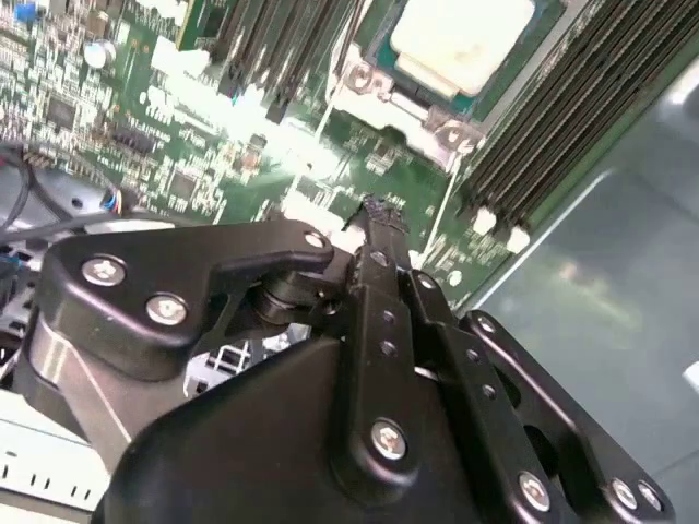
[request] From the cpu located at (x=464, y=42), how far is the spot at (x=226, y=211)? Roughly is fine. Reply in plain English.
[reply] Best guess: 13 centimeters.
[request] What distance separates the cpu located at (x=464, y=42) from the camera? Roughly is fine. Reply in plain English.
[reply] I'd say 16 centimeters.
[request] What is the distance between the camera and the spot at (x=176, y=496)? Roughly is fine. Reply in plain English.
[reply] Somewhere near 5 centimeters.
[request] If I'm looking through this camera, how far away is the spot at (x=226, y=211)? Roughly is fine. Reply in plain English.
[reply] I'd say 22 centimeters.
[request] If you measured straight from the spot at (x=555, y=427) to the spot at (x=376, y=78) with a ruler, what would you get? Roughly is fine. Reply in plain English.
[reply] ~14 centimeters
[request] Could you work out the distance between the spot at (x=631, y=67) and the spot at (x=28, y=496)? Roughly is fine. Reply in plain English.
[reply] Around 34 centimeters.
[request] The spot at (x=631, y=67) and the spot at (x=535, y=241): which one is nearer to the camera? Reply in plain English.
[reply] Closer: the spot at (x=631, y=67)
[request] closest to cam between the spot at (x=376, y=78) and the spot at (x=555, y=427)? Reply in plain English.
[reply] It's the spot at (x=555, y=427).
